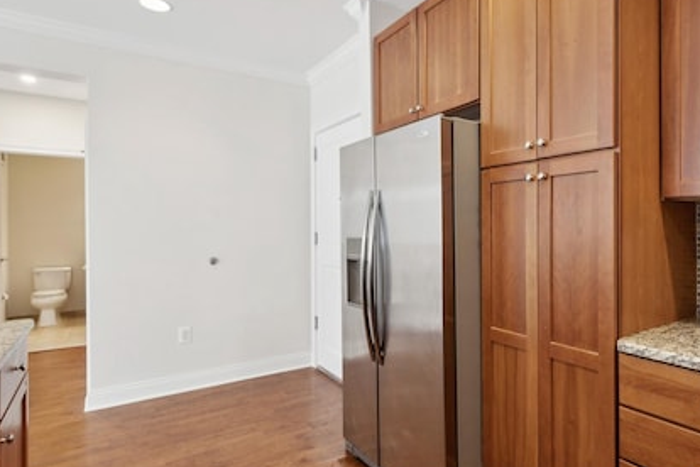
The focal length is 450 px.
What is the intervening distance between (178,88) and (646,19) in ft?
10.8

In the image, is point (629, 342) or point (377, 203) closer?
point (629, 342)

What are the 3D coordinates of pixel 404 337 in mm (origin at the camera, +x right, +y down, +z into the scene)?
(260, 468, 2034)

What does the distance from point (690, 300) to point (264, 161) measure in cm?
332

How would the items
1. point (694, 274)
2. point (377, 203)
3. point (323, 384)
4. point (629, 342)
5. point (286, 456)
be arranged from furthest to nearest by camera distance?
point (323, 384) > point (286, 456) > point (377, 203) > point (694, 274) > point (629, 342)

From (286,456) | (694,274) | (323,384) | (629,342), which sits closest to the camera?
(629,342)

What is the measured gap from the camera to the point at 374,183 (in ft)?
7.30

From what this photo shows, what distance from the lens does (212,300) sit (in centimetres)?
389

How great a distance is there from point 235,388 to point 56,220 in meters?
4.85

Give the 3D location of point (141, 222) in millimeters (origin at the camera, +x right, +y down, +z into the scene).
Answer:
(-1529, -86, 3639)

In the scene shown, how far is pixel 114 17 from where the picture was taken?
3.22 m

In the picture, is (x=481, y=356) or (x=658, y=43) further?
(x=481, y=356)

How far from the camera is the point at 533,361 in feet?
5.42

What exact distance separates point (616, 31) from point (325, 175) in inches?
112

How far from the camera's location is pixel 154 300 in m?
3.69

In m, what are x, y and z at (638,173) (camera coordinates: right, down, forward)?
(0.98, -0.20, 1.42)

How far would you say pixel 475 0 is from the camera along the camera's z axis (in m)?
1.93

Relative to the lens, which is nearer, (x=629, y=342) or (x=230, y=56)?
(x=629, y=342)

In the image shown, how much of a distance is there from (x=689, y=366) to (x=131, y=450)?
2.86 metres

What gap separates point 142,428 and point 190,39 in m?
2.72

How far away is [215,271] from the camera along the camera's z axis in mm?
3912

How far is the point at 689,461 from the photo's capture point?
119 cm

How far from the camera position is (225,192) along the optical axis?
3.93 metres
